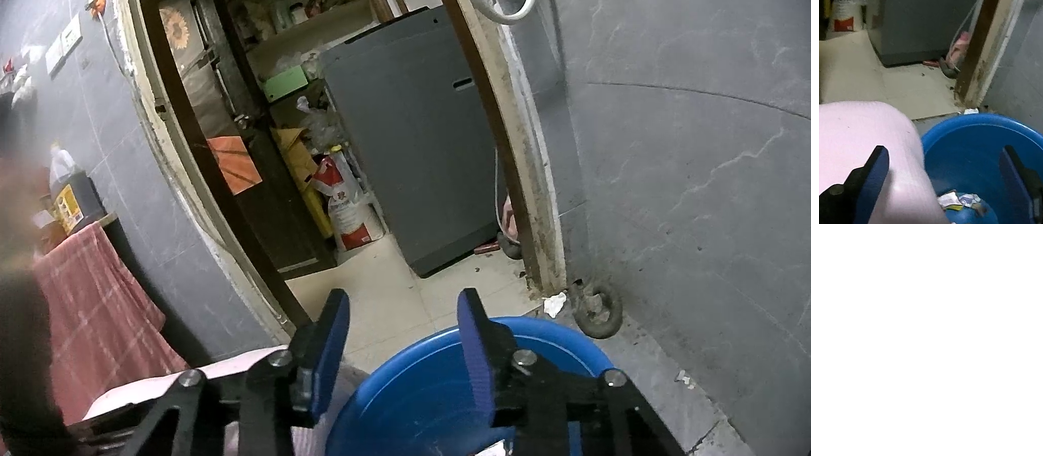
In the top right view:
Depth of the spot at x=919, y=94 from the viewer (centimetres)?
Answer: 98.1 centimetres
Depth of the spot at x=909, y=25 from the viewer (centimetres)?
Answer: 91.8 centimetres
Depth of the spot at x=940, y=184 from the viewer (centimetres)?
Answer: 45.7 centimetres
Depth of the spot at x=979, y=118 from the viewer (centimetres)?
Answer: 35.5 centimetres
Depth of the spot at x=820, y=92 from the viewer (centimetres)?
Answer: 88.4 centimetres
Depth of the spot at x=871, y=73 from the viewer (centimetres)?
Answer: 102.6 centimetres
